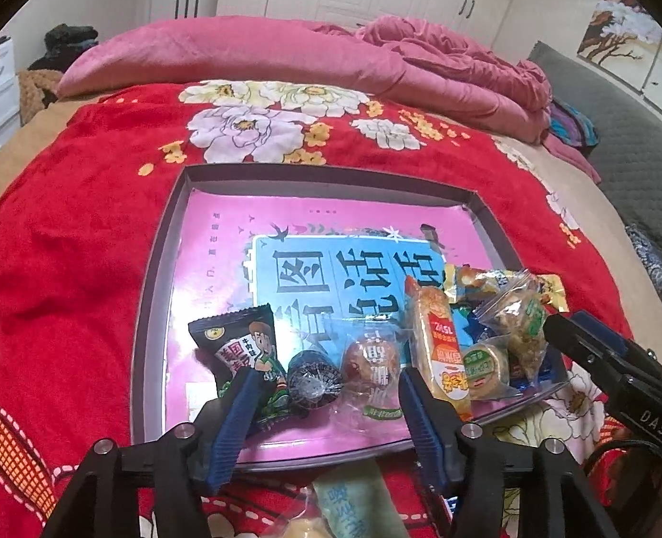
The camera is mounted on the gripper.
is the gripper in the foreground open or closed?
It's open, with a wide gap between the two fingers.
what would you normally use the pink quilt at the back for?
It's normally used to keep warm while sleeping.
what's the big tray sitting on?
It's sitting on a red floral blanket on the bed.
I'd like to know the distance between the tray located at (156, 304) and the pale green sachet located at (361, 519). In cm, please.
Approximately 18 centimetres.
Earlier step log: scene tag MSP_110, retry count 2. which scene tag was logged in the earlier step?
MSP_110
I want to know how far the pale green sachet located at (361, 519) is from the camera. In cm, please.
That's 12 centimetres.
